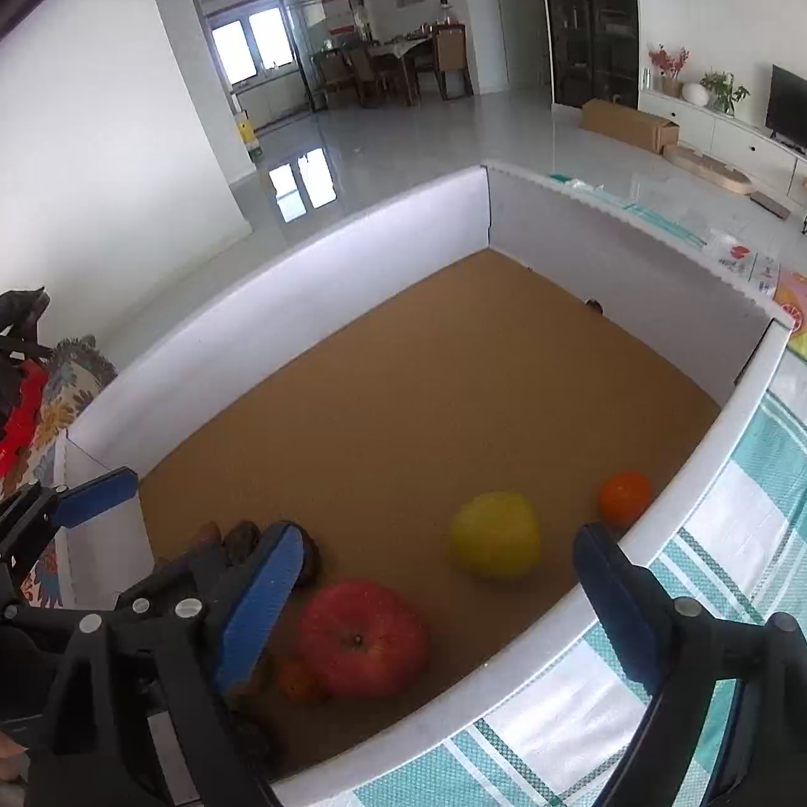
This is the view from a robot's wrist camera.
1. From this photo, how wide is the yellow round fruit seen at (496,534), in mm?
About 48 mm across.
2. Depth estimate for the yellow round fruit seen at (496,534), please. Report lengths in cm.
The depth is 18.3 cm.
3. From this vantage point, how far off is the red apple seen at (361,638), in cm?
Around 15.4 cm.
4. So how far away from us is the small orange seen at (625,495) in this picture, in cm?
Roughly 19.7 cm from the viewpoint.
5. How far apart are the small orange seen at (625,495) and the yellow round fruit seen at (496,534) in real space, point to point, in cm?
Roughly 7.9 cm in a straight line.
